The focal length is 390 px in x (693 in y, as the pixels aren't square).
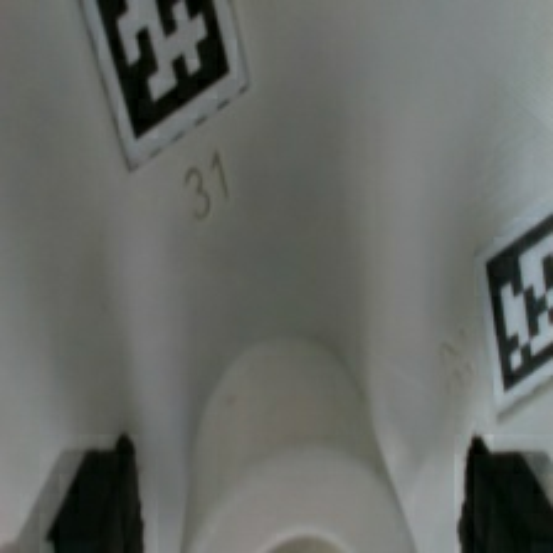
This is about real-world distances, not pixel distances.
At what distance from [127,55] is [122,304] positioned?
3.0 centimetres

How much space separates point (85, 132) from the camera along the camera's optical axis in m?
0.080

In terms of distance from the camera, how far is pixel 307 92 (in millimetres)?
83

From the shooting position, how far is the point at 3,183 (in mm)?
80

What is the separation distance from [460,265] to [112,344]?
80 millimetres

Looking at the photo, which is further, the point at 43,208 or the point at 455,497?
the point at 455,497

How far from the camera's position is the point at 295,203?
0.086 m

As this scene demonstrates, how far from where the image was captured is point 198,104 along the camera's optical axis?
81mm

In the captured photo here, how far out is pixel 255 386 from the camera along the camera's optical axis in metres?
0.081

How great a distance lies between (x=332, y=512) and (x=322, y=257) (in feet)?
0.110

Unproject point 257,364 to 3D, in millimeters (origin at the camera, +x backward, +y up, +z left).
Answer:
(-86, -11, 5)

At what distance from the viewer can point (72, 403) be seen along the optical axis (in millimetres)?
88

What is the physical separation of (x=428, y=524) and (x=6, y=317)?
0.104m

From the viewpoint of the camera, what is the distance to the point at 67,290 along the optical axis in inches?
3.32

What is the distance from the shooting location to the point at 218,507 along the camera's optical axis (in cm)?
6.5

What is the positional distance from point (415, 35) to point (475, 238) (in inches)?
1.19

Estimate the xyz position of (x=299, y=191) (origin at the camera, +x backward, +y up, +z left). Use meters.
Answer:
(-0.086, 0.010, -0.004)

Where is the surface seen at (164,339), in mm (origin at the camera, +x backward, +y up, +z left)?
(-88, -9, 26)

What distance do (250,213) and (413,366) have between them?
1.76 inches
